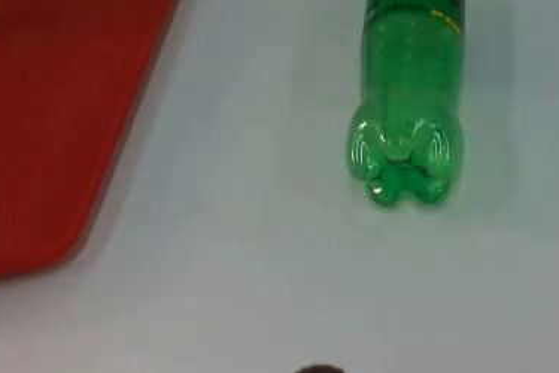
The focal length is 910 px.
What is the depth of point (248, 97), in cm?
55.1
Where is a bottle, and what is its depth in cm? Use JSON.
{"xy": [406, 138], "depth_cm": 45.5}
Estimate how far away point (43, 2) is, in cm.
62.0
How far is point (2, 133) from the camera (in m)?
0.541
